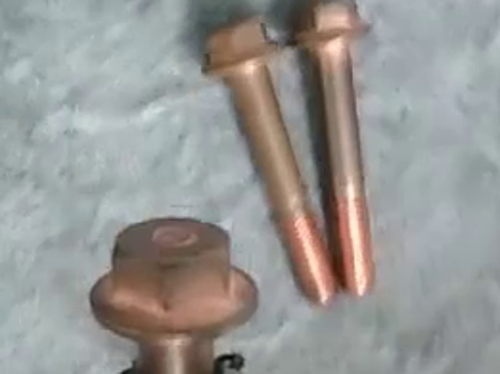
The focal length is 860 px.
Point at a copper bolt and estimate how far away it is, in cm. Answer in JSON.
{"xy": [242, 48], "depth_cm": 20.1}
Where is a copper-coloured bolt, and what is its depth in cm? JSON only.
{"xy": [173, 288], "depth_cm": 11.0}
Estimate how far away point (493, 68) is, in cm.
22.7
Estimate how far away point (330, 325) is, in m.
0.23
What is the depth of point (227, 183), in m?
0.22
